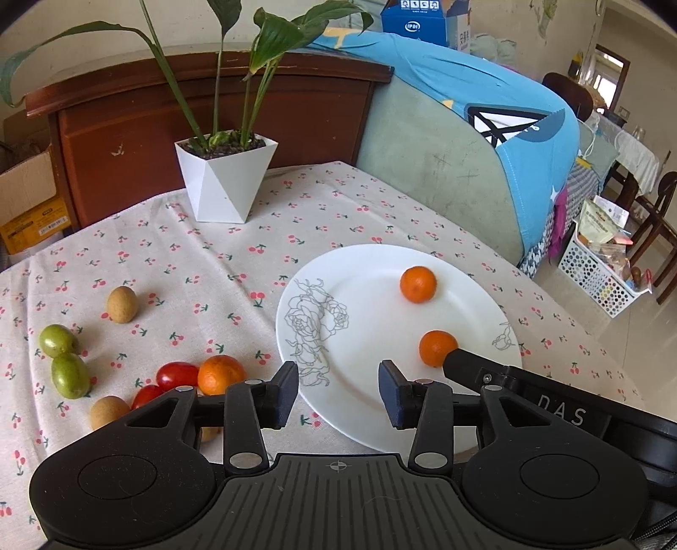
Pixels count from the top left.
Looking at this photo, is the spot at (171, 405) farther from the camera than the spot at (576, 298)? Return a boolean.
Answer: False
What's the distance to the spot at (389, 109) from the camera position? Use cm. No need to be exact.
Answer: 45 centimetres.
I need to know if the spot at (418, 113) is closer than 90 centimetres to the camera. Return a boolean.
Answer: True
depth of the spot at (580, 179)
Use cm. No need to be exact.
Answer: Around 91 centimetres.
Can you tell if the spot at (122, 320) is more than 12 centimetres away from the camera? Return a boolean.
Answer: True
